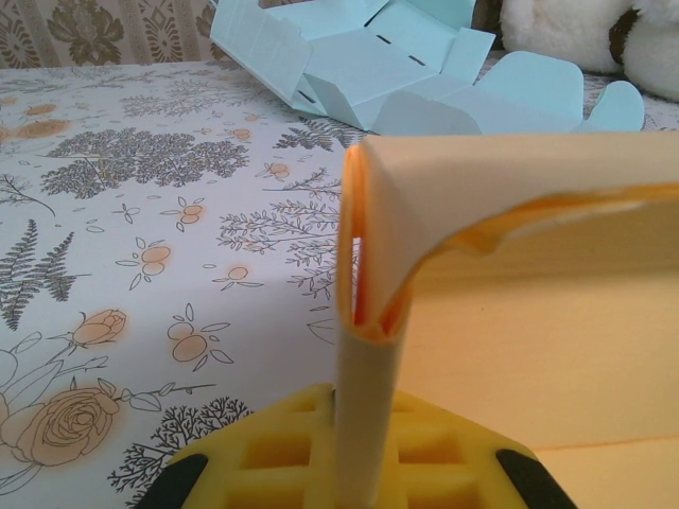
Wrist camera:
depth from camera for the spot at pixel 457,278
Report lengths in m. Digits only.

0.083

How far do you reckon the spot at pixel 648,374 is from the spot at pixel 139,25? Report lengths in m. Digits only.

0.501

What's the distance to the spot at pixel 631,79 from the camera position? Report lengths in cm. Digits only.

37.3

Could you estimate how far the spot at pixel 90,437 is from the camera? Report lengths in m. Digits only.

0.130

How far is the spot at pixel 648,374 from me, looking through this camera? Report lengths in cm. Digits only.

10.4

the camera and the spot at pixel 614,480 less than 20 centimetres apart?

Yes.

